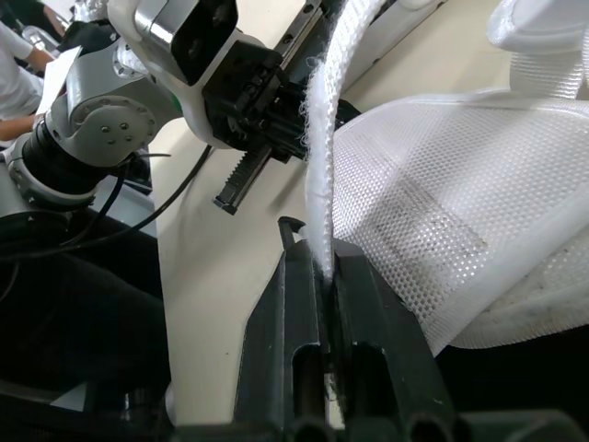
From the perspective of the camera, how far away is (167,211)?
1.035 ft

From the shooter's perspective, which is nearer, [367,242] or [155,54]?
[367,242]

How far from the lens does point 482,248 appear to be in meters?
0.079

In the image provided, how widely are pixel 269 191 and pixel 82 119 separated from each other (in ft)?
0.390

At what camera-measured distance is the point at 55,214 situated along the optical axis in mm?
270

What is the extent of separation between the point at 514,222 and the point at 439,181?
23 mm

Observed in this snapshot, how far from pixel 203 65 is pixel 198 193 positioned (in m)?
0.144

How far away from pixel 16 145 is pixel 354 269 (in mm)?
276

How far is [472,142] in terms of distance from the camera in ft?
0.326

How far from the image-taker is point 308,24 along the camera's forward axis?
0.647 ft

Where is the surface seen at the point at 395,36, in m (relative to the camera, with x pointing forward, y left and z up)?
(0.211, -0.059, 0.110)

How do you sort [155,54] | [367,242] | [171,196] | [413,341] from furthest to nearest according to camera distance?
[171,196], [155,54], [367,242], [413,341]

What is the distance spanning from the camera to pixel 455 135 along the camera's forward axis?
4.12 inches

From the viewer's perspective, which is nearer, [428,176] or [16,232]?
[428,176]

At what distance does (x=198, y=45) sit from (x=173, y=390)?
0.586 feet

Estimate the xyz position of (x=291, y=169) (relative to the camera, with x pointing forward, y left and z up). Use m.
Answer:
(0.225, 0.002, 0.033)

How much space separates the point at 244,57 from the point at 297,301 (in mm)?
143

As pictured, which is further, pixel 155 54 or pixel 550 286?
pixel 155 54

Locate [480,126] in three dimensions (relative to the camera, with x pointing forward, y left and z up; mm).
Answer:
(102, -53, 27)

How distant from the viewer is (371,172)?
0.113 m

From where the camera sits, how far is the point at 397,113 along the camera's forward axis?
0.411 ft

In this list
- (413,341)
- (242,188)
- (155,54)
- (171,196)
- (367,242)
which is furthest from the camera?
(171,196)

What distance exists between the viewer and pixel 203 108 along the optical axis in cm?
18.4
